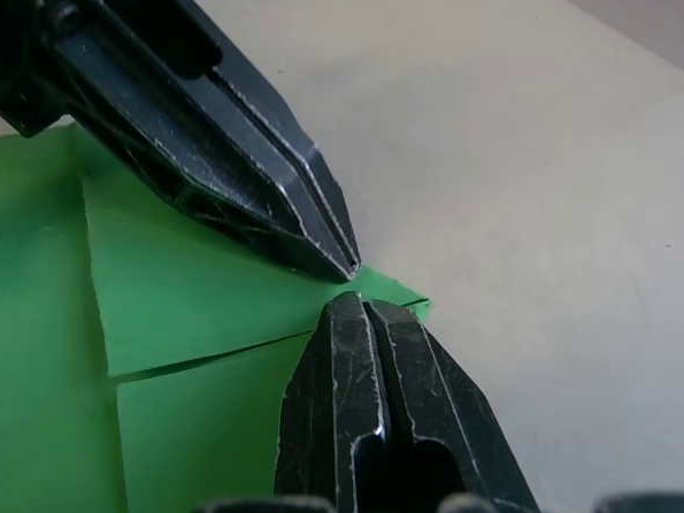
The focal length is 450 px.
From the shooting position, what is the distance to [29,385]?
89 mm

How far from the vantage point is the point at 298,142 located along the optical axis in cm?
9.5

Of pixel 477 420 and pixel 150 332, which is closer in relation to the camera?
pixel 477 420

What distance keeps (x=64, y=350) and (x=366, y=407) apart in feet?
0.229

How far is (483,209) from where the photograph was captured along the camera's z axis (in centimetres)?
12.4

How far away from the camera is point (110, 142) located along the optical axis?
94mm

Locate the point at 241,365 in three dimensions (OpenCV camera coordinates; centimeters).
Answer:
(-2.0, 2.2, 9.1)

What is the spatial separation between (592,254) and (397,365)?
0.075 meters

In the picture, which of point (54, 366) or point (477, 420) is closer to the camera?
point (477, 420)

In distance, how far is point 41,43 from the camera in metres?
0.082

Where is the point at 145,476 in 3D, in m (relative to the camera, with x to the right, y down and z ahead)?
(-0.036, 0.041, 0.082)

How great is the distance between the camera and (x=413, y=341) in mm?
73

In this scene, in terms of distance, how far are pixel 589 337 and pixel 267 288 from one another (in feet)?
0.247

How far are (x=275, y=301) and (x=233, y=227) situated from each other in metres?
0.020

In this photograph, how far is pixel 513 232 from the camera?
0.120m

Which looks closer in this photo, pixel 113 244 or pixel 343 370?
pixel 343 370

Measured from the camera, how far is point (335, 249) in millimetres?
99

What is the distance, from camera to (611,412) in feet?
0.306

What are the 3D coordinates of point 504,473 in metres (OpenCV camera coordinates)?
(0.020, 0.027, 0.056)

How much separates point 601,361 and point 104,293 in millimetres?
112
